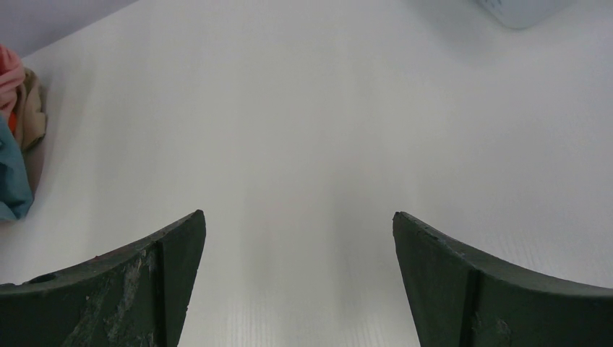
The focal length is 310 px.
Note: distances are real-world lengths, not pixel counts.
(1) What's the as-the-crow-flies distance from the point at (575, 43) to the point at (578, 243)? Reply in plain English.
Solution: The distance is about 17.2 cm.
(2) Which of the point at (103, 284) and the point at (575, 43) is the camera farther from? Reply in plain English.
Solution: The point at (575, 43) is more distant.
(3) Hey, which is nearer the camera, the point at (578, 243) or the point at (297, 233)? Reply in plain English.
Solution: Going with the point at (578, 243).
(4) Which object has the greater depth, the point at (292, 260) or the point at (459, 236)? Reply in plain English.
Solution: The point at (292, 260) is farther.
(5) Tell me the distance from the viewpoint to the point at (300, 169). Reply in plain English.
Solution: 32.0 cm, roughly.
